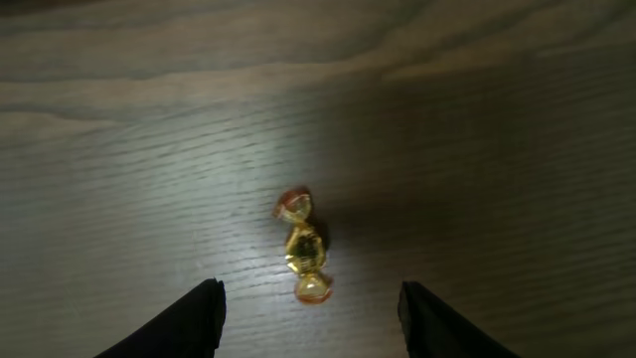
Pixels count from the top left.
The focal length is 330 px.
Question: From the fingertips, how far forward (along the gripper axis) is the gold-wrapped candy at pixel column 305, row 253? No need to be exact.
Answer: 5 centimeters

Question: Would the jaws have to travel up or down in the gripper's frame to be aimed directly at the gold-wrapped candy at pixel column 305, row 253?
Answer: down

